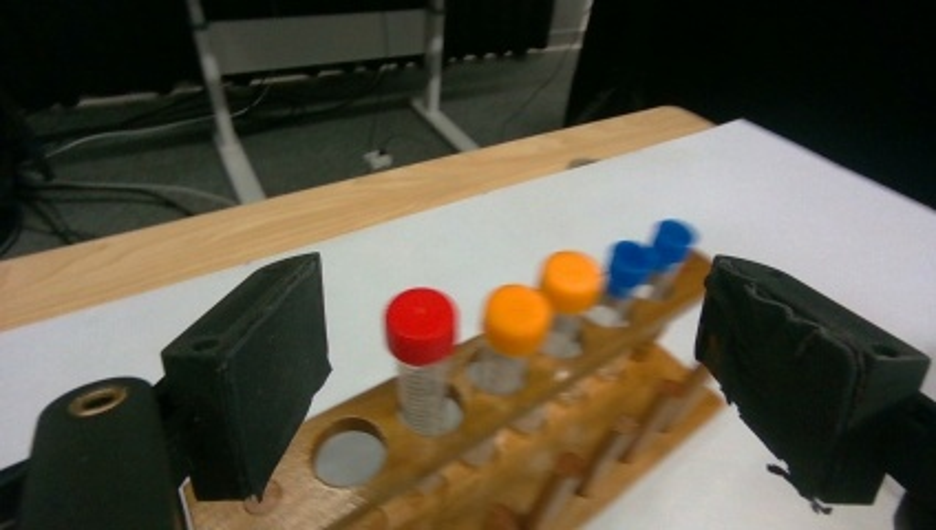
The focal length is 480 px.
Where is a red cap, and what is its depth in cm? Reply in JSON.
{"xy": [420, 310], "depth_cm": 13.3}
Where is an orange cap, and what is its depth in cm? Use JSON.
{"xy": [517, 314], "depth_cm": 14.4}
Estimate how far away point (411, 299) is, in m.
0.136
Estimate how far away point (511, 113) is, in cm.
199.4
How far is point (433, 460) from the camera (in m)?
0.150
